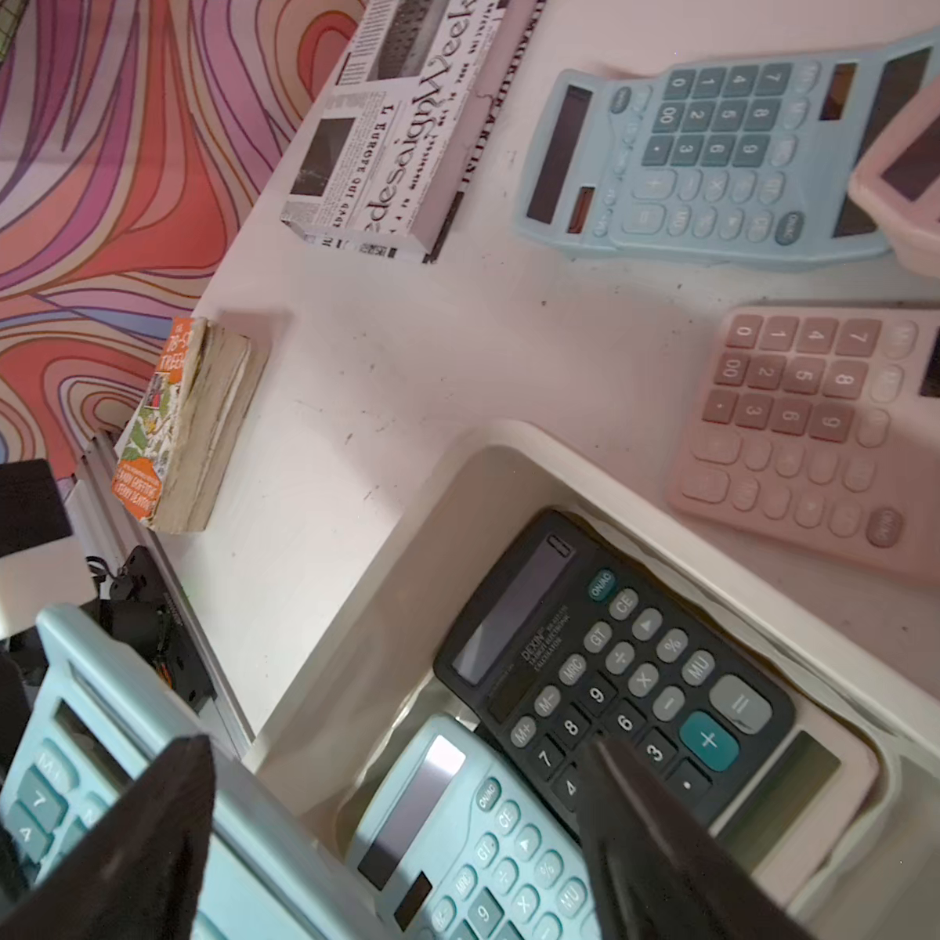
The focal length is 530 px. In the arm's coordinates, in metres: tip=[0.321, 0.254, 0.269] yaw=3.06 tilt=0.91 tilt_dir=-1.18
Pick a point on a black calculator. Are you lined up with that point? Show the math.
Black calculator: at (575, 651)
Going straight down, the gripper lands at: (619, 698)
Offset right in the picture ≈ -0.021 m
Offset up in the picture ≈ 0.020 m
Picture right, in the arm's axes = (cos(yaw), sin(yaw)) = (cos(3.06), sin(3.06)) = (-0.997, 0.082)
Picture up, in the arm's axes = (-sin(yaw), cos(yaw)) = (-0.082, -0.997)
Move = offset right × picture right + offset up × picture up = -0.021 × (-0.997, 0.082) + 0.020 × (-0.082, -0.997) = (0.019, -0.022) m
Goal = tip + move = (0.321, 0.254) + (0.019, -0.022) = (0.340, 0.232) m
Distance to move = √(0.019² + (-0.022)²) = 0.029 m
Lined up (within 0.02 m)? 0.029 ≥ 0.02, so no
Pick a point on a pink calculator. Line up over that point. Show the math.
Pink calculator: at (888, 435)
Going straight down, the gripper lands at: (619, 698)
Offset right in the picture ≈ 0.130 m
Offset up in the picture ≈ 0.112 m
Picture right, in the arm's axes = (cos(yaw), sin(yaw)) = (cos(3.06), sin(3.06)) = (-0.997, 0.082)
Picture up, in the arm's axes = (-sin(yaw), cos(yaw)) = (-0.082, -0.997)
Move = offset right × picture right + offset up × picture up = 0.130 × (-0.997, 0.082) + 0.112 × (-0.082, -0.997) = (-0.139, -0.101) m
Goal = tip + move = (0.321, 0.254) + (-0.139, -0.101) = (0.182, 0.153) m
Distance to move = √((-0.139)² + (-0.101)²) = 0.172 m
Lined up already (within 0.02 m)? 0.172 ≥ 0.02, so no
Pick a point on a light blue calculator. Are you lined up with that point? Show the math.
Light blue calculator: at (695, 164)
Going straight down, the gripper lands at: (619, 698)
Offset right in the picture ≈ 0.075 m
Offset up in the picture ≈ 0.284 m
Picture right, in the arm's axes = (cos(yaw), sin(yaw)) = (cos(3.06), sin(3.06)) = (-0.997, 0.082)
Picture up, in the arm's axes = (-sin(yaw), cos(yaw)) = (-0.082, -0.997)
Move = offset right × picture right + offset up × picture up = 0.075 × (-0.997, 0.082) + 0.284 × (-0.082, -0.997) = (-0.098, -0.277) m
Goal = tip + move = (0.321, 0.254) + (-0.098, -0.277) = (0.223, -0.023) m
Distance to move = √((-0.098)² + (-0.277)²) = 0.294 m
Lined up (within 0.02 m)? 0.294 ≥ 0.02, so no
